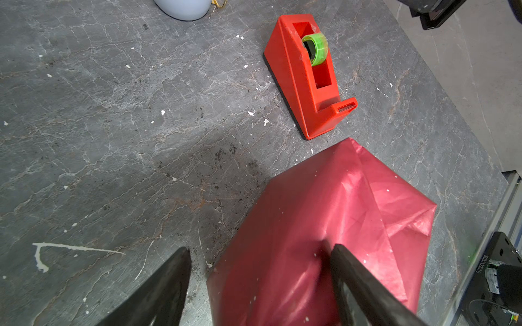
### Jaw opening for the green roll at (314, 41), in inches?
Probably around 1.1 inches.

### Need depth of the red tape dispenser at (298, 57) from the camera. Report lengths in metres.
I'd say 0.234 metres.

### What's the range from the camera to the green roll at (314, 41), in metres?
About 0.231 metres from the camera.

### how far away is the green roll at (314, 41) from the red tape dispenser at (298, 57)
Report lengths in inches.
Best guess: 1.1 inches.

